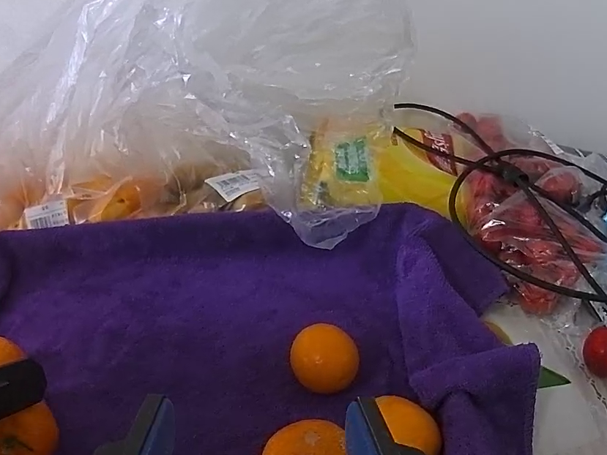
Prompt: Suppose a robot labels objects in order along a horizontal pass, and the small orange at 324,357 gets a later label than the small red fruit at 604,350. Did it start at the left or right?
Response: Right

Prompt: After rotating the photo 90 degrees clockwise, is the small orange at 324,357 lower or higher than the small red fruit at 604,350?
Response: Higher

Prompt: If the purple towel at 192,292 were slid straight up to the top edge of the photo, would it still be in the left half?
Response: Yes

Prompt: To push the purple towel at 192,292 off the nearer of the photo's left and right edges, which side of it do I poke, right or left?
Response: Right

